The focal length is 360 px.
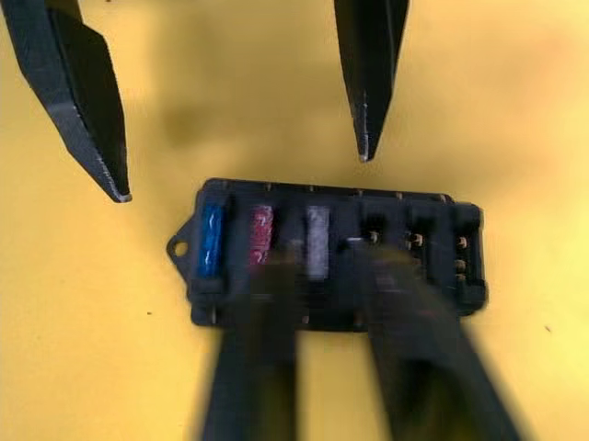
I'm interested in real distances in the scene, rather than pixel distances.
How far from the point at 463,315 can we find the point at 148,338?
0.107 m

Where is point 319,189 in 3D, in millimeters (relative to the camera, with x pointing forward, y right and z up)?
(122, 9, 10)

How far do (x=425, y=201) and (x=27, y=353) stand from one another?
0.143 m

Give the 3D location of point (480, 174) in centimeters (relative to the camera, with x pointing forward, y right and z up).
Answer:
(15.0, 7.8, 1.9)

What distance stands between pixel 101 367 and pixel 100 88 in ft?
0.293

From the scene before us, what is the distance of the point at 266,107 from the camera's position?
0.480ft

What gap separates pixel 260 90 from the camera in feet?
0.483

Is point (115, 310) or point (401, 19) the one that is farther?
point (115, 310)

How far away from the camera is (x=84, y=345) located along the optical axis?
122 mm

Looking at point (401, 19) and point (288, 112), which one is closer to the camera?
point (401, 19)

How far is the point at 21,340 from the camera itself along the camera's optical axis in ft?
0.399

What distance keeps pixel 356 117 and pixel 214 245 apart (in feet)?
0.186

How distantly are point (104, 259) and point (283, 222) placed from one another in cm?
6.5

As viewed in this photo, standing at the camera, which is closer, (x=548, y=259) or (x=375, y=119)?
(x=375, y=119)

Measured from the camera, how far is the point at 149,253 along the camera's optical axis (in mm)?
129

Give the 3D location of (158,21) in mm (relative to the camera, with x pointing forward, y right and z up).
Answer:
(147, -55, 81)

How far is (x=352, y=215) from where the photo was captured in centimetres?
11.9

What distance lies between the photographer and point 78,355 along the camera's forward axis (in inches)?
4.79

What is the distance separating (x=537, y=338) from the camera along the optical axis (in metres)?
0.138

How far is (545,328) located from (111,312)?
16.1 cm

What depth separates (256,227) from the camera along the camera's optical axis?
0.115 meters
